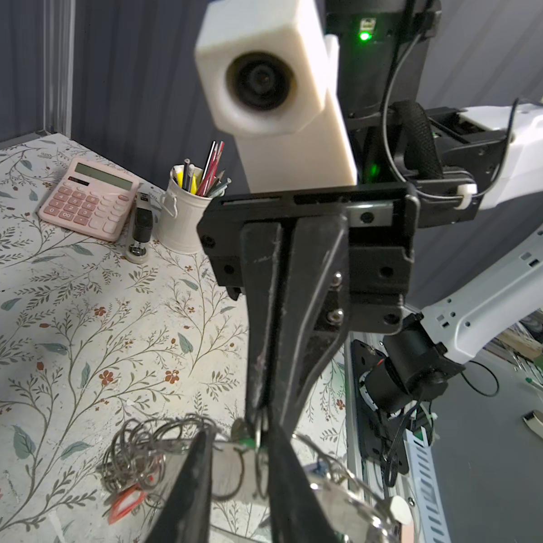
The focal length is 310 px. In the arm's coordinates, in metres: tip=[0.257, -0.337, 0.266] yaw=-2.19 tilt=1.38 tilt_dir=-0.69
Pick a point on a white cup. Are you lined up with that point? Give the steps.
White cup: pixel (183, 208)
Going straight down, the gripper lands at: (221, 468)
Gap right in the picture ~ -0.035 m
Gap up in the picture ~ 0.405 m
Picture right, in the arm's axes = (cos(yaw), sin(yaw)) = (cos(-2.19), sin(-2.19)) = (-0.580, -0.814)
Picture up, in the arm's axes = (-sin(yaw), cos(yaw)) = (0.814, -0.580)
Move = gap right * picture right + gap up * picture up = -0.035 * (-0.580, -0.814) + 0.405 * (0.814, -0.580) = (0.350, -0.206) m
New position = tip + move = (0.257, -0.337) + (0.350, -0.206) = (0.607, -0.543) m
Distance to move = sqrt(0.350**2 + (-0.206)**2) = 0.406 m
Lined up (within 0.02 m)? 0.406 >= 0.02, so no
